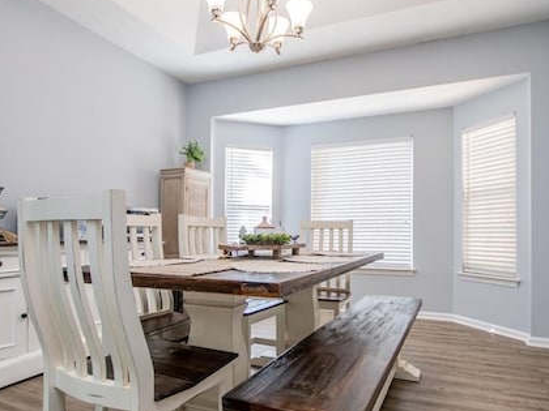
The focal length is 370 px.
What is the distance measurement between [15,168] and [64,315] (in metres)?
2.33

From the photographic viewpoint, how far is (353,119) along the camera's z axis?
15.7ft

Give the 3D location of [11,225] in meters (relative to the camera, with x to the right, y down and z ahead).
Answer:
(-2.03, 0.16, 2.94)

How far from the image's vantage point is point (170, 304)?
247cm

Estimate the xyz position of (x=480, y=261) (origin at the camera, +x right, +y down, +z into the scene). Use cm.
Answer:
(219, 60, 378)

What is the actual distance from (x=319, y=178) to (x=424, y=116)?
148 cm

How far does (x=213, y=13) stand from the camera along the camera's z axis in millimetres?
2358

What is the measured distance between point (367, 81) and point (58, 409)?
3.80 m

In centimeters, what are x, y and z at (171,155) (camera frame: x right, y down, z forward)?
(-127, -61, 470)

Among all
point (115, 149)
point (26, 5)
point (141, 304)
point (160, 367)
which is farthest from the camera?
point (115, 149)

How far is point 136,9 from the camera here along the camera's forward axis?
3.42 metres

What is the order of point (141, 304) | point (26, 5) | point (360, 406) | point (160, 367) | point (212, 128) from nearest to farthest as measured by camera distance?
point (360, 406)
point (160, 367)
point (141, 304)
point (26, 5)
point (212, 128)

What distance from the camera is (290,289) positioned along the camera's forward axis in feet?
3.95

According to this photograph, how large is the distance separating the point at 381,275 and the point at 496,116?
2.13 metres

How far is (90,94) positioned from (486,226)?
4.17 meters

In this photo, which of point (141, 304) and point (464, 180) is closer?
point (141, 304)

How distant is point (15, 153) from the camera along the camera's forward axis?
301cm

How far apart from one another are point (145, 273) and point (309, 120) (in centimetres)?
390

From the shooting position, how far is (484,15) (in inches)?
127

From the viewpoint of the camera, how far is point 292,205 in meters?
5.09

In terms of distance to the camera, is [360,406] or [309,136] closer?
[360,406]

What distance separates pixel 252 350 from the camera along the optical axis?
123 inches

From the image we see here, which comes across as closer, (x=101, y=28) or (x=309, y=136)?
(x=101, y=28)
